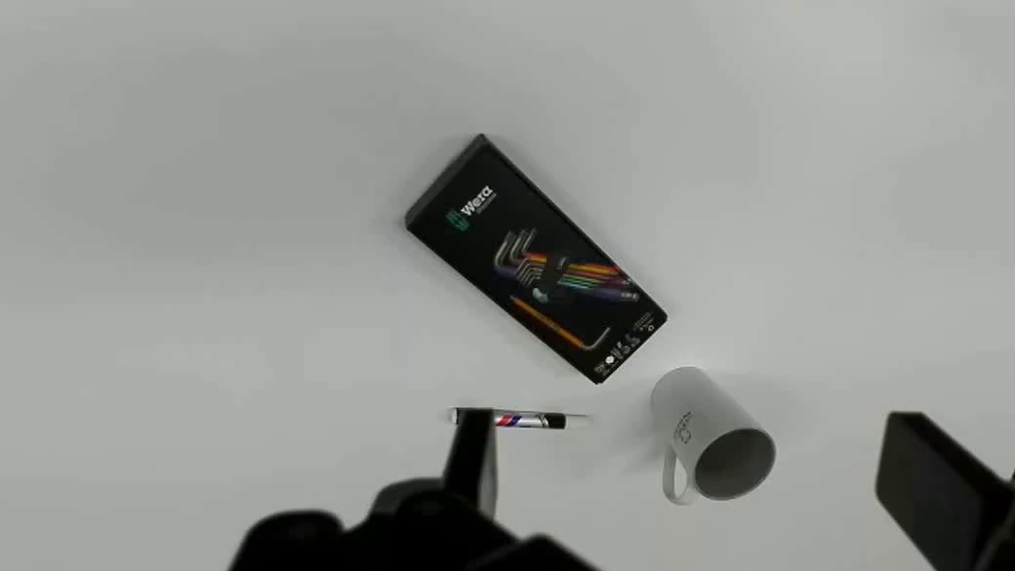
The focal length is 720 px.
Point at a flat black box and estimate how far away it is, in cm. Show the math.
Pixel: (535, 258)
Edge pixels: (497, 304), (574, 225)
Apparent size = √((574 - 497)² + (304 - 225)²) = 110 px
Real size ≈ 9.6 cm
Distance from the camera = focal length × real size / apparent size = 720 × 9.6 / 110 = 62.8 cm
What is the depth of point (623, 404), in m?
0.759
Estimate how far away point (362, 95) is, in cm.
55.0
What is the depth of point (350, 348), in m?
0.649
